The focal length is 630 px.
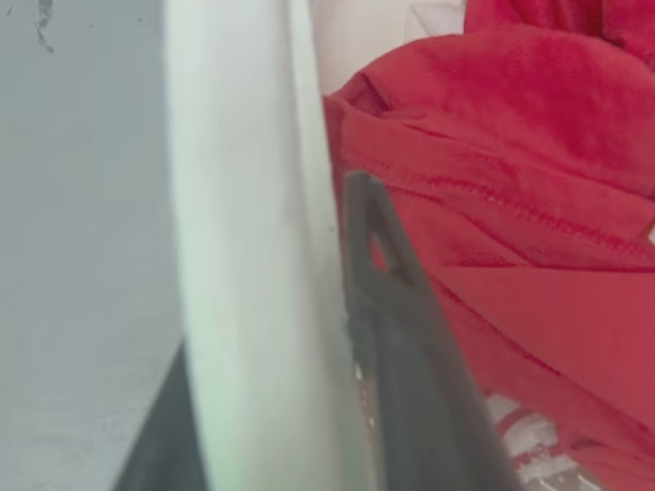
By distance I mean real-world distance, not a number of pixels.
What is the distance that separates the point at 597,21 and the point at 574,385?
119 millimetres

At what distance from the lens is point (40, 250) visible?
375 mm

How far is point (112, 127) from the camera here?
14.74 inches

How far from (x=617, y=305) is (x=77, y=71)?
12.80 inches

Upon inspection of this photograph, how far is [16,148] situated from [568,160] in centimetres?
31.8

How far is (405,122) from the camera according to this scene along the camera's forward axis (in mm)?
205

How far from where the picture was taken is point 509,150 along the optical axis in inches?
7.73

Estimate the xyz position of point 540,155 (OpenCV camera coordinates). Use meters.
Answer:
(0.067, -0.028, 0.196)

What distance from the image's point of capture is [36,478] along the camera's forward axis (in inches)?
14.84

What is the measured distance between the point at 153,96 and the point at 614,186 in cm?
27.6

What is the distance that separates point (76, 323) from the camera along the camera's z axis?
14.80 inches

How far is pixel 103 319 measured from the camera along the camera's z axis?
377mm

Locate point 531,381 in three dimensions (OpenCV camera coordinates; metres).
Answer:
(0.064, 0.042, 0.205)

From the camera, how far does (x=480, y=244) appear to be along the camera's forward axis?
0.657 feet

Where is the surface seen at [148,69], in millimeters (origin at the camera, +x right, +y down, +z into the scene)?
(-110, -107, 373)

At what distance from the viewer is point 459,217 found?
0.202 metres
